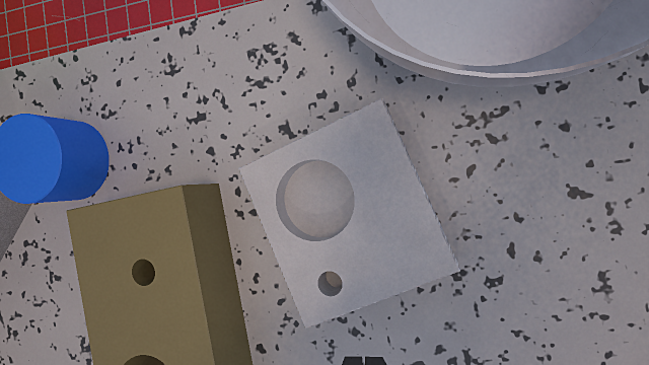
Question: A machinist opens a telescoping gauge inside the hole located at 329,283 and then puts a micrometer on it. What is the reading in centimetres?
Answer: About 1.1 cm

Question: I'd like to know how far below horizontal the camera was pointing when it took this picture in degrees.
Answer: About 76 degrees

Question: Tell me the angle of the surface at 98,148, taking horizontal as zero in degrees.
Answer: About 90 degrees

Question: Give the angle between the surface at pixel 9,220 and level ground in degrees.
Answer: About 90 degrees

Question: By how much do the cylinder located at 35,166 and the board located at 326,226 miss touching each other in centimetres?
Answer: About 8.4 cm

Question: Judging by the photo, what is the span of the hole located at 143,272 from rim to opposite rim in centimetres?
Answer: About 1.2 cm

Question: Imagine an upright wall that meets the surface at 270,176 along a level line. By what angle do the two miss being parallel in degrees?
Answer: About 90 degrees

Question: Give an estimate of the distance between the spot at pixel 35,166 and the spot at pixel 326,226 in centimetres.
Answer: About 14.2 cm

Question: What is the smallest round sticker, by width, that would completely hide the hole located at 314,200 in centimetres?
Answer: About 3.6 cm

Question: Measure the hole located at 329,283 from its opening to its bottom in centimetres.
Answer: About 1.5 cm

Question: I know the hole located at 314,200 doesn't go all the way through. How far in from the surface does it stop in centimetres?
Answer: About 1.2 cm

